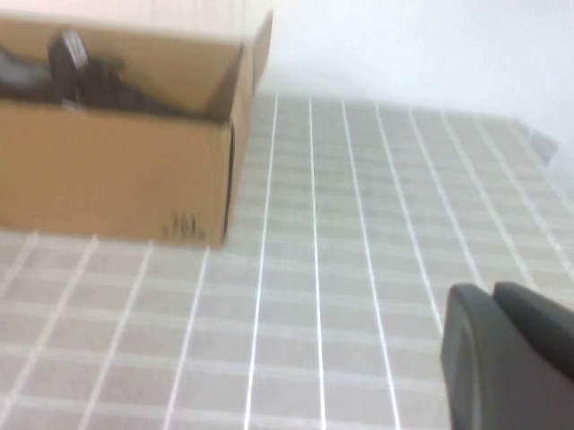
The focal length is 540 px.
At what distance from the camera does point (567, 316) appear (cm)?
9.6 cm
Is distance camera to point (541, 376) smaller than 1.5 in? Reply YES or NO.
NO
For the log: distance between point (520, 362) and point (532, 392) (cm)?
1.2 cm
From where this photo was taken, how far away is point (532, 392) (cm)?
6.6 cm
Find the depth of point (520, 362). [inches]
3.0 in
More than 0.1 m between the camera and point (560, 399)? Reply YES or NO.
NO
